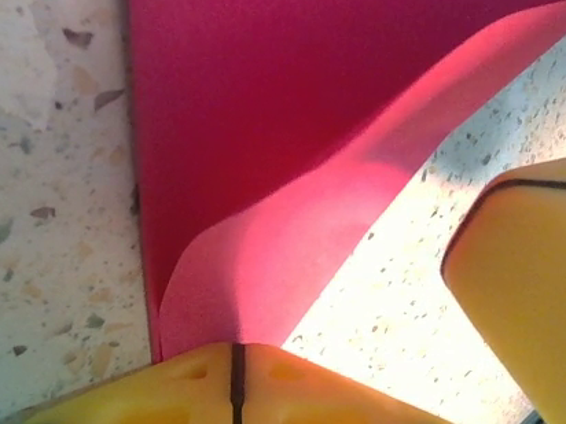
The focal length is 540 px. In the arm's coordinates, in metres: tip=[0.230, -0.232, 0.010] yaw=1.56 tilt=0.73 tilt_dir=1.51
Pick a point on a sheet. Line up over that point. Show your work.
Sheet: pixel (341, 24)
Where the gripper would land: (228, 360)
Error right in the image: about 0.020 m
Error up in the image: about 0.056 m
Image right, in the arm's axes = (cos(yaw), sin(yaw)) = (cos(1.56), sin(1.56)) = (0.011, 1.000)
Image up, in the arm's axes = (-sin(yaw), cos(yaw)) = (-1.000, 0.011)
Move = error right * image right + error up * image up = 0.020 * (0.011, 1.000) + 0.056 * (-1.000, 0.011) = (-0.056, 0.021) m
New position = tip + move = (0.230, -0.232) + (-0.056, 0.021) = (0.174, -0.211) m
Length of the move = sqrt((-0.056)^2 + 0.021^2) = 0.060 m
Lined up already (within 0.02 m)? 0.060 >= 0.02, so no
